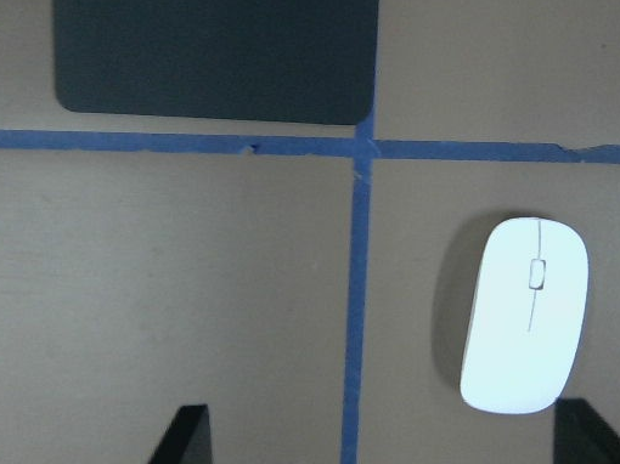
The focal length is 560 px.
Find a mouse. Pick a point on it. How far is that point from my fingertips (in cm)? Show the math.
Where the fingertips would meet: pixel (378, 416), depth ≈ 16.0 cm
Mouse: pixel (524, 332), depth ≈ 29.5 cm
Forward = object depth - fingertip depth = 29.5 - 16.0 = 13.5 cm
Right of the fingertips ≈ 8.6 cm
Down from the fingertips ≈ 0.4 cm
Distance = √(forward² + right² + down²) = √(13.5² + 8.6² + 0.4²) = 16.0 cm
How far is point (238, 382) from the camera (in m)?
0.324
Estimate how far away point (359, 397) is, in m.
0.326
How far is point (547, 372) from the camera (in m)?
0.301
